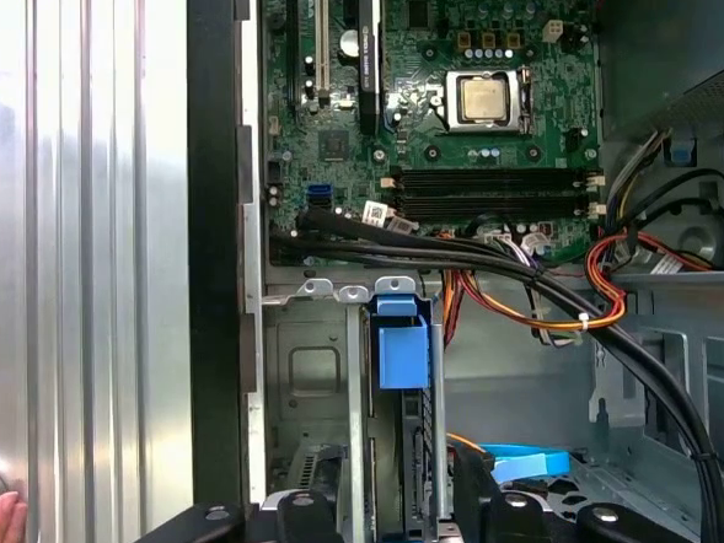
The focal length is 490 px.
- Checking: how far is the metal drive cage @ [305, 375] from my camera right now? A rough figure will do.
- ~36 cm
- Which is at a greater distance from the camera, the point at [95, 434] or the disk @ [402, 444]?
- the point at [95, 434]
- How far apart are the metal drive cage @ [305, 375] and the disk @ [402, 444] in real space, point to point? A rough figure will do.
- ~16 cm
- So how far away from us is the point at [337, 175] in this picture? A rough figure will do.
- ~35 cm
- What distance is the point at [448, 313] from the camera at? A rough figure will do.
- ~29 cm
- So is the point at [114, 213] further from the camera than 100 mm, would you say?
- yes
